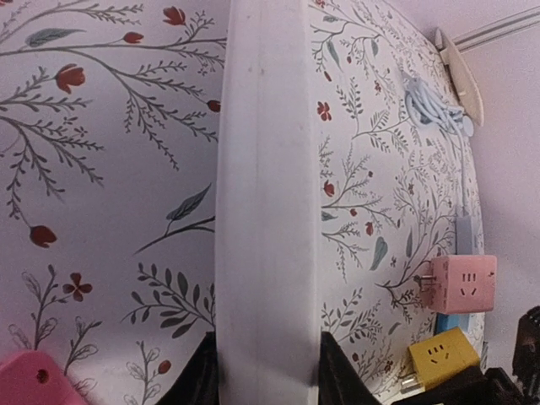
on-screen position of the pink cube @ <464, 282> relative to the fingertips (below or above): above
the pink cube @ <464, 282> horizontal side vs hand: right
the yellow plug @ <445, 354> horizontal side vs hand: right
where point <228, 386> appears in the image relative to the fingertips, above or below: below
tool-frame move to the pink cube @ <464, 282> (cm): 19.3 right; 8.5 down; 11.0 forward
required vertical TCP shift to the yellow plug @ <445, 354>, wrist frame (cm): 13.6 down
